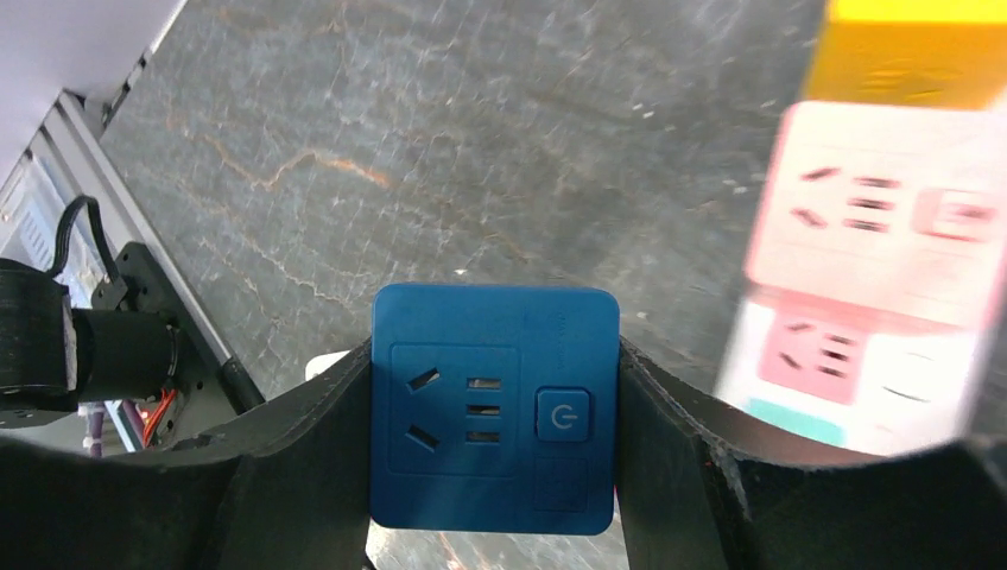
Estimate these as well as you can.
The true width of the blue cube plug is 6 cm.
